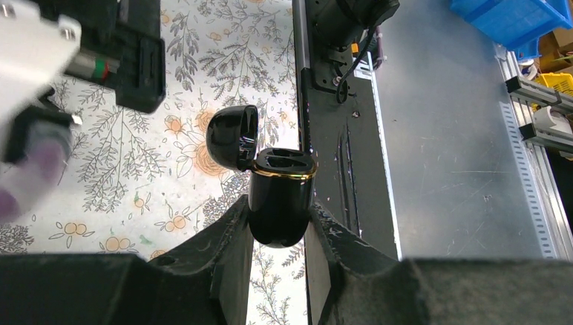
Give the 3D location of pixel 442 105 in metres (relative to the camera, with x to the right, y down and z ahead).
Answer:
(0.277, -0.101, 0.565)

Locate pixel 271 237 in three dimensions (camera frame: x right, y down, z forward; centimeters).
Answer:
(-0.5, 2.6, 11.3)

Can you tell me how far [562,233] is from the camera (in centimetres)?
61.6

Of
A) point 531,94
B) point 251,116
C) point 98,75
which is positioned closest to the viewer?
point 251,116

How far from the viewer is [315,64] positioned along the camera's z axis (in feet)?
1.468

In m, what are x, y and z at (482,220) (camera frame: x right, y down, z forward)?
(0.318, 0.094, 0.517)

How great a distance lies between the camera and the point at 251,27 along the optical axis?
431 mm

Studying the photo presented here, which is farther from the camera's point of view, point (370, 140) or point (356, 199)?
point (370, 140)

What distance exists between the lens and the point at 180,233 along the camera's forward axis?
31.2 centimetres

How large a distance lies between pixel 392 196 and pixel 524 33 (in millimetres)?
556

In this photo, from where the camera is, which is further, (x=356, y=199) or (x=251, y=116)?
(x=356, y=199)

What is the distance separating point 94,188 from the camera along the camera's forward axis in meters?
0.291

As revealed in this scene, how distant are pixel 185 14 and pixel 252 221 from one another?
14.24 inches

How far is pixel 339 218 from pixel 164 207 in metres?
0.207

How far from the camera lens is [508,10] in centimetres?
64.7

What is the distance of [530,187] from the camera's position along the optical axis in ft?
2.012

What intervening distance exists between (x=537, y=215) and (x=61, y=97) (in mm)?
761

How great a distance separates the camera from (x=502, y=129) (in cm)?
62.9

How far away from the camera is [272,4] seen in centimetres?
46.0

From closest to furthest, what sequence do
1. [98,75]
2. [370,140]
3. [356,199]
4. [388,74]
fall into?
[98,75]
[356,199]
[370,140]
[388,74]

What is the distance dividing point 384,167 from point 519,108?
1.469 feet

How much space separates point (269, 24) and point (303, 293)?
353 millimetres

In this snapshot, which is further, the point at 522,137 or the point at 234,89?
the point at 522,137
